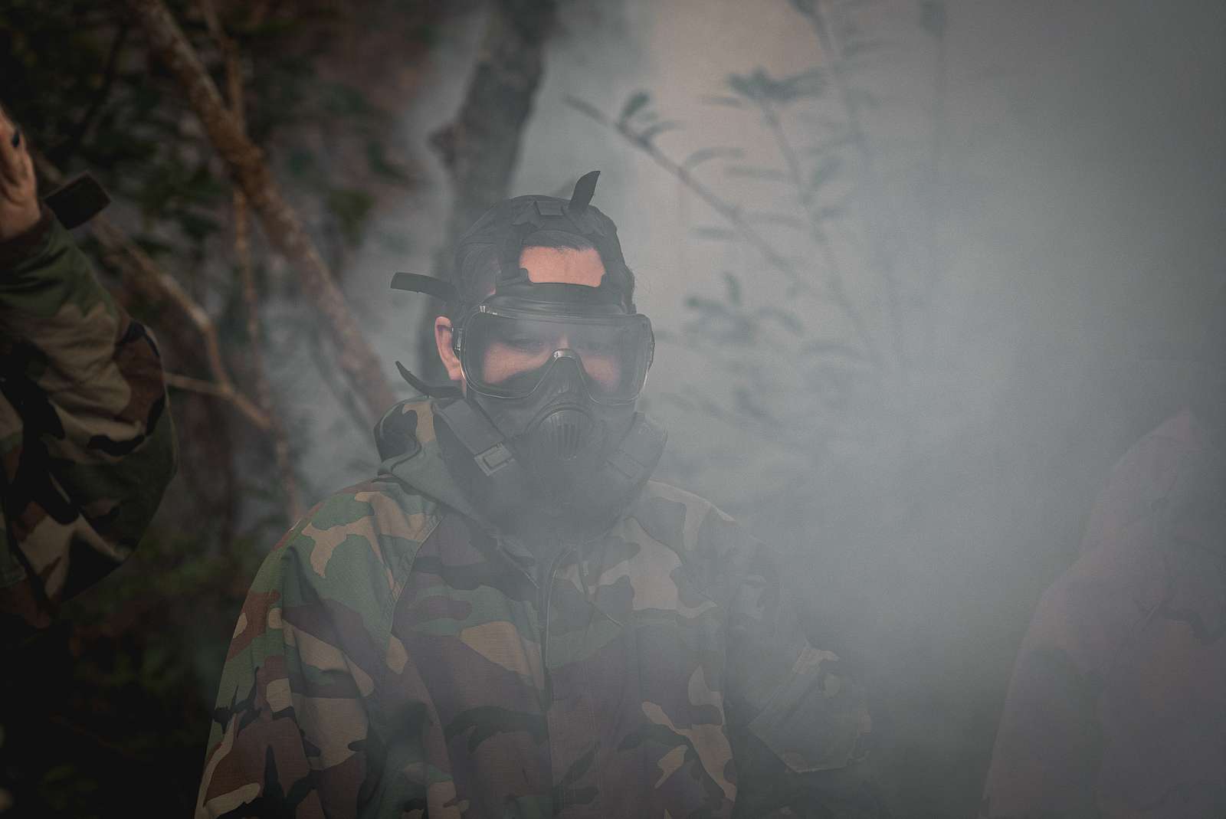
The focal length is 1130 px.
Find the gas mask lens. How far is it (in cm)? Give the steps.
Position in the image: (551, 340)
Endpoints: (460, 349), (651, 355)
Size in pixels = sqrt((651 - 460)**2 + (355 - 349)**2) = 191 px
True size ~ 16.5 cm
Distance = focal length * true size / size in pixels = 1130 * 16.5 / 191 = 97.6 cm
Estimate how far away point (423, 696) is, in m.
0.89
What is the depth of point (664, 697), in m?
0.94
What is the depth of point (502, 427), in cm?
97.1
